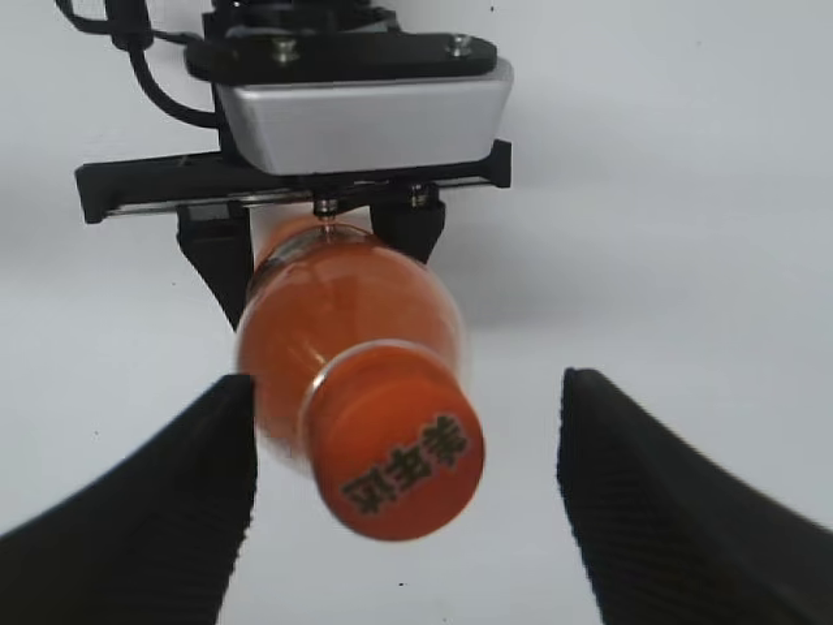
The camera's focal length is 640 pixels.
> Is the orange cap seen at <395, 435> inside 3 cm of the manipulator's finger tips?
Yes.
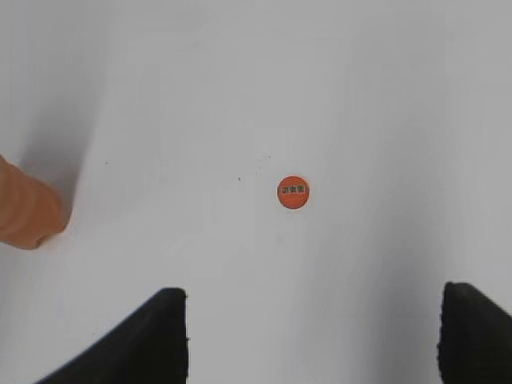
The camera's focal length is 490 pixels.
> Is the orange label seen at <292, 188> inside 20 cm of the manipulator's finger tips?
No.
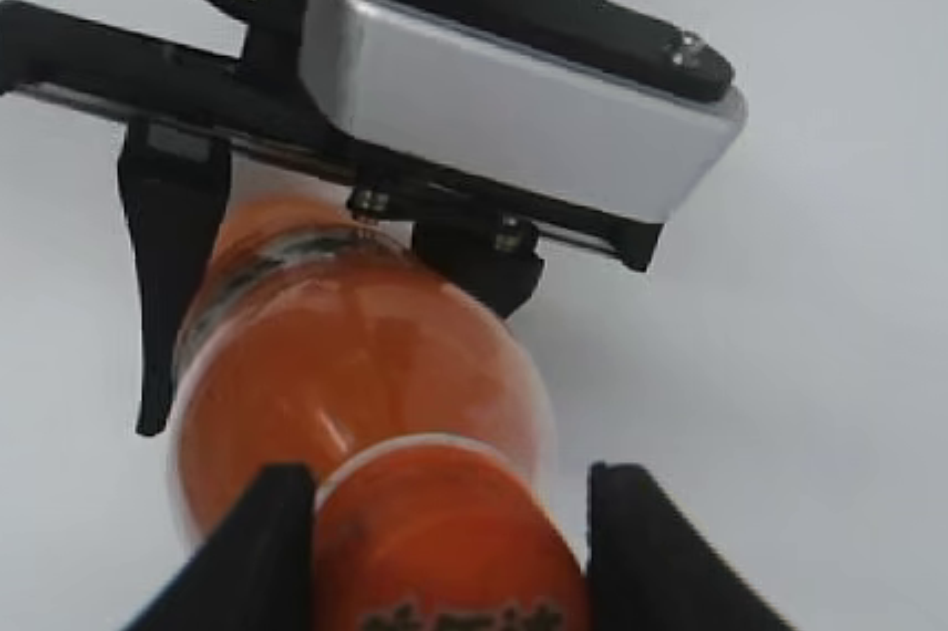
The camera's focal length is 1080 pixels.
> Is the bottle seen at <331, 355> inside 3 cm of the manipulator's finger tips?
No.
